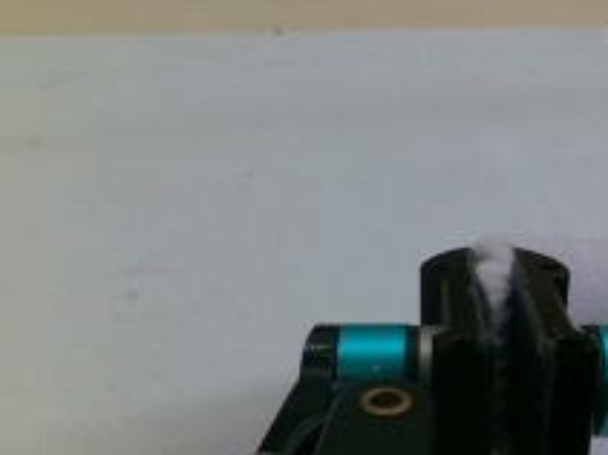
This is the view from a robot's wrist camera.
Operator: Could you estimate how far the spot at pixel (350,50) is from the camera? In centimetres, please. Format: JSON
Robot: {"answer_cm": 29.4}
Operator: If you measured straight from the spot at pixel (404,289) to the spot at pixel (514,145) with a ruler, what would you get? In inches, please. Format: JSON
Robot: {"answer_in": 3.9}
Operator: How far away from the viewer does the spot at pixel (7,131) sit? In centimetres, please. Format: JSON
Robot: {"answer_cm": 23.5}
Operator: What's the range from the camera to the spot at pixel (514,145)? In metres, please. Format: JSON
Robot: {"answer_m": 0.259}
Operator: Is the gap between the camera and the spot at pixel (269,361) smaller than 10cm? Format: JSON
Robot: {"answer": false}
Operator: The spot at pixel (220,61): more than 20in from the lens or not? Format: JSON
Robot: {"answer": false}
